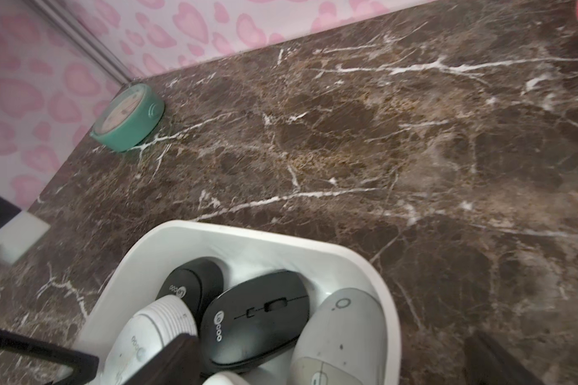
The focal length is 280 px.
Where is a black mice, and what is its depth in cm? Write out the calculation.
Pixel: (255, 319)
Edge pixels: (233, 287), (269, 359)
Size in pixels = √((269 - 233)² + (359 - 287)²) = 80 px
Actual size ≈ 6.1 cm
Distance from the camera = focal length · actual size / size in pixels = 280 · 6.1 / 80 = 21.4 cm
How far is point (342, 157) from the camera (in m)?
0.300
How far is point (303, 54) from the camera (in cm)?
43.6
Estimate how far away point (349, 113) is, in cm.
33.0
